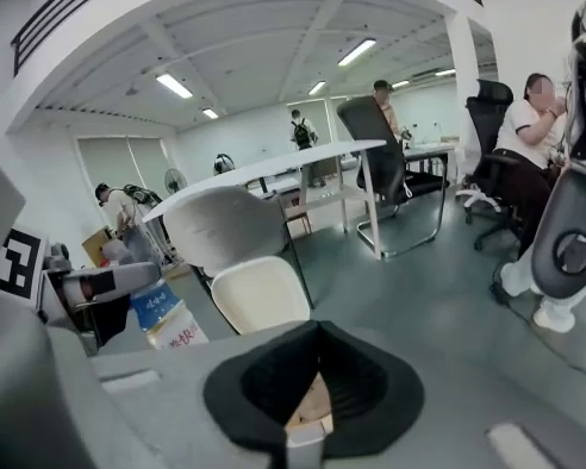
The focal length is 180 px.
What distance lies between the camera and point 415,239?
1.15 meters

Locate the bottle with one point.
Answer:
[168, 314]

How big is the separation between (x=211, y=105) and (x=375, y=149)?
555.6cm

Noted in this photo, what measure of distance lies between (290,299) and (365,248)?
1019 millimetres

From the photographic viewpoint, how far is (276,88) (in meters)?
4.43

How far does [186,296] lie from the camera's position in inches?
57.87

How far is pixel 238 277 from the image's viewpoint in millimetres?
364

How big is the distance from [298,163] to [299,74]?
485.7cm

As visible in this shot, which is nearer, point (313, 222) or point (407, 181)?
point (407, 181)

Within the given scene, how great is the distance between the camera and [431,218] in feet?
4.32

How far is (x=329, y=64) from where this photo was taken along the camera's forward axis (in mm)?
3308

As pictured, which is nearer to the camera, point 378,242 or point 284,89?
point 378,242

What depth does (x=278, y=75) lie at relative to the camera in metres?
3.62

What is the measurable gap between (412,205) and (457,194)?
542 millimetres

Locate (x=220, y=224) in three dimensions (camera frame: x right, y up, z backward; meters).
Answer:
(-0.208, 0.028, -0.512)

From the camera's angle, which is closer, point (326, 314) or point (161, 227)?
point (326, 314)

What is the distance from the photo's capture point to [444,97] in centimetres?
353.3

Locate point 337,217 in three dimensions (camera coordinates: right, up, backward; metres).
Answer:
(0.504, 0.197, -1.988)
